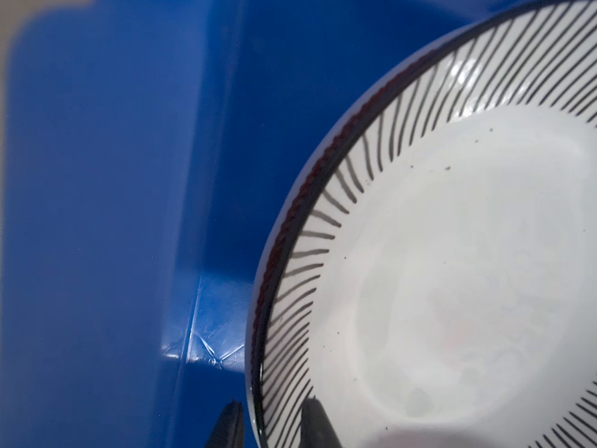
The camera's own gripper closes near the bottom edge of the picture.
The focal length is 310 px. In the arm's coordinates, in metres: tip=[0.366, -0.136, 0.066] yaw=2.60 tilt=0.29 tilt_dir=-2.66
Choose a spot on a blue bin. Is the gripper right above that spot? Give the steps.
Blue bin: at (179, 88)
Where the gripper would land: (262, 413)
Gap right in the image ≈ -0.025 m
Gap up in the image ≈ 0.099 m
Image right, in the arm's axes = (cos(yaw), sin(yaw)) = (cos(2.60), sin(2.60)) = (-0.857, 0.516)
Image up, in the arm's axes = (-sin(yaw), cos(yaw)) = (-0.516, -0.857)
Move = gap right * image right + gap up * image up = -0.025 * (-0.857, 0.516) + 0.099 * (-0.516, -0.857) = (-0.030, -0.098) m
New position = tip + move = (0.366, -0.136) + (-0.030, -0.098) = (0.336, -0.234) m
Distance to move = sqrt((-0.030)^2 + (-0.098)^2) = 0.102 m
Lined up (within 0.02 m)? 0.102 >= 0.02, so no
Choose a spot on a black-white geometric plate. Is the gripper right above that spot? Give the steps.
Black-white geometric plate: at (481, 302)
Where the gripper would land: (262, 413)
Gap right in the image ≈ 0.098 m
Gap up in the image ≈ 0.019 m
Image right, in the arm's axes = (cos(yaw), sin(yaw)) = (cos(2.60), sin(2.60)) = (-0.857, 0.516)
Image up, in the arm's axes = (-sin(yaw), cos(yaw)) = (-0.516, -0.857)
Move = gap right * image right + gap up * image up = 0.098 * (-0.857, 0.516) + 0.019 * (-0.516, -0.857) = (-0.094, 0.034) m
New position = tip + move = (0.366, -0.136) + (-0.094, 0.034) = (0.272, -0.102) m
Distance to move = sqrt((-0.094)^2 + 0.034^2) = 0.100 m
Lined up (within 0.02 m)? 0.100 >= 0.02, so no
